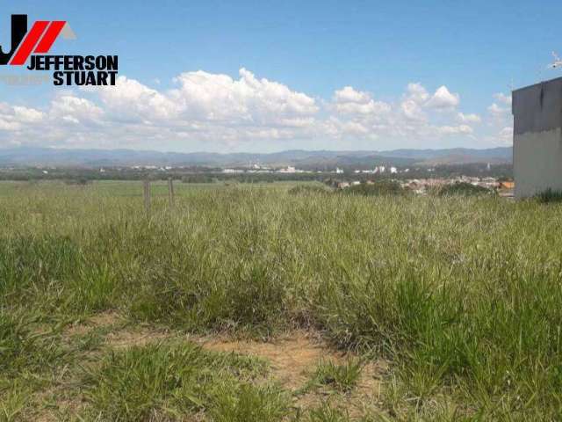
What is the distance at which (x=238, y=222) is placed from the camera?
240 inches

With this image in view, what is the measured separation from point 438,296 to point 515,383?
2.67ft

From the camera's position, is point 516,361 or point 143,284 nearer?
point 516,361

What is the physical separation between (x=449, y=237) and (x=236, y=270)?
2.43m

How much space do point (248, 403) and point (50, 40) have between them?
477 inches

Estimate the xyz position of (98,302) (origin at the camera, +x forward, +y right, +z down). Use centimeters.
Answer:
(405, -160, 81)

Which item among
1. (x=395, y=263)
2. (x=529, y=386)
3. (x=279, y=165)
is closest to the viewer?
(x=529, y=386)

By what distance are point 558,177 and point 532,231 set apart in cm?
798

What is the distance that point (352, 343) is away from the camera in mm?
3141

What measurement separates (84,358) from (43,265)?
1.82 meters

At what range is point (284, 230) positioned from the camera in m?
5.47

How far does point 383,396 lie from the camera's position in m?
2.49

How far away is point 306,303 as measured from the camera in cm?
371

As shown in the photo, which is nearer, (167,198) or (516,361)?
(516,361)

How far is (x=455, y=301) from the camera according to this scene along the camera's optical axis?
123 inches

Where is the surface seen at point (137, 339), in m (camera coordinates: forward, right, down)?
(3.47, -1.08, 0.97)

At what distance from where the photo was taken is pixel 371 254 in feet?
13.8

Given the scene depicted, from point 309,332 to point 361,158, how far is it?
64201mm

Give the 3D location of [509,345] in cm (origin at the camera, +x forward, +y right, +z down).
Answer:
(261, 130, 76)

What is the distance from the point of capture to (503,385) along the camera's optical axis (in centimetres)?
244

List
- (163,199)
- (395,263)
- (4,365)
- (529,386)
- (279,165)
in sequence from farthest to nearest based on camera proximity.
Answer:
1. (279,165)
2. (163,199)
3. (395,263)
4. (4,365)
5. (529,386)

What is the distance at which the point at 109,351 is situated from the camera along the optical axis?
3.06 meters

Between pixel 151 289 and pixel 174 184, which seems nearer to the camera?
pixel 151 289
